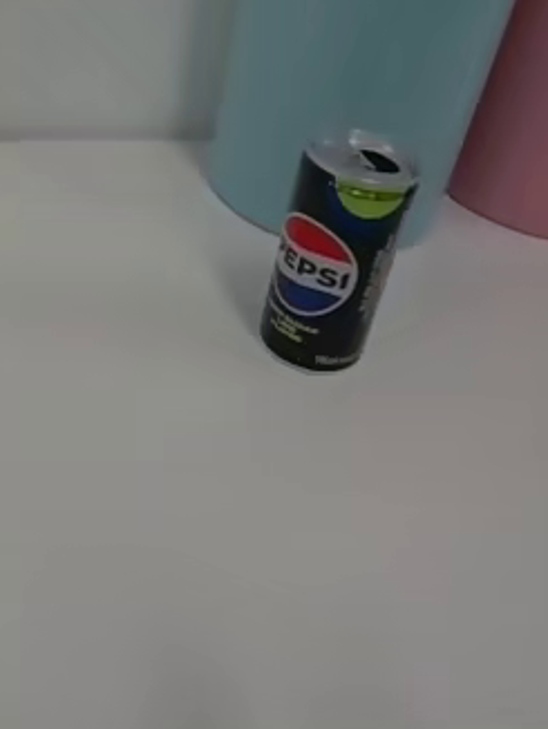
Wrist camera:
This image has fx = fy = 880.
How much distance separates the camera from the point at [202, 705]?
approx. 276 mm
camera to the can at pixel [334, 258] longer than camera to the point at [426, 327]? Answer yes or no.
no
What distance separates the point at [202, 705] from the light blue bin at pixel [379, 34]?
approx. 320 mm
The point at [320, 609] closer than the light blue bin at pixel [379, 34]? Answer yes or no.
yes
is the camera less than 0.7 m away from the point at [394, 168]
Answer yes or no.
yes
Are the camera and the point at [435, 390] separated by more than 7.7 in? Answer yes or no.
yes
